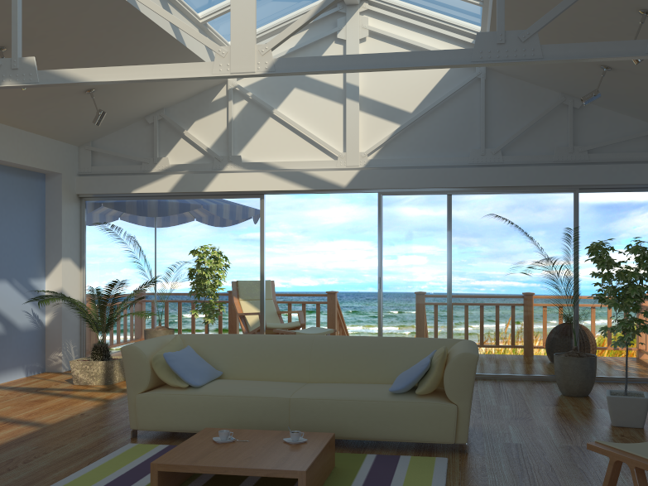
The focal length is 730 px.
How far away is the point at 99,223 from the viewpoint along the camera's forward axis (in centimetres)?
853

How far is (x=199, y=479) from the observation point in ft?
13.3

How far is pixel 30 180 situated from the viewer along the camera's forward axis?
793 centimetres

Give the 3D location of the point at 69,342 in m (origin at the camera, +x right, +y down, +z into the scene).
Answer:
(-2.87, 1.12, 8.29)

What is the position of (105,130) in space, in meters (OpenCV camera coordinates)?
(-2.46, -1.27, 8.34)

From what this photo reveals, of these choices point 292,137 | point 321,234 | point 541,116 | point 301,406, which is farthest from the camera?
point 321,234

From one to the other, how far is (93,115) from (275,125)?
1922 mm

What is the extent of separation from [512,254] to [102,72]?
15.7 ft

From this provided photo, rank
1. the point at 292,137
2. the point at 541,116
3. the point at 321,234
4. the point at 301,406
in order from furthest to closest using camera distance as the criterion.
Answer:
1. the point at 321,234
2. the point at 292,137
3. the point at 541,116
4. the point at 301,406

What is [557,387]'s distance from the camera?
711 cm

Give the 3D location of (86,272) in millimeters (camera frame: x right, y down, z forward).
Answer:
(-2758, 348, 8552)

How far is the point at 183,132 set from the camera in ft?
27.4

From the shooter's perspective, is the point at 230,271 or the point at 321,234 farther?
the point at 321,234

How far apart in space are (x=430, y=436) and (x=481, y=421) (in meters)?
1.12

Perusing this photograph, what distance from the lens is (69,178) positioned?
834 cm

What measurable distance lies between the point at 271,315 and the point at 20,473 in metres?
5.54

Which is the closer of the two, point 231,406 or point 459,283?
point 231,406

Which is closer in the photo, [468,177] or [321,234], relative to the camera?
[468,177]

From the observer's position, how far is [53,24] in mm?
5715

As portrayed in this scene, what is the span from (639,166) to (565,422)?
308 centimetres

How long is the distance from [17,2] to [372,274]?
35.2 ft

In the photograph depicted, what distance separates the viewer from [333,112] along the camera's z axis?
8016 mm

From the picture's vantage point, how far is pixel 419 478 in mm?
4050
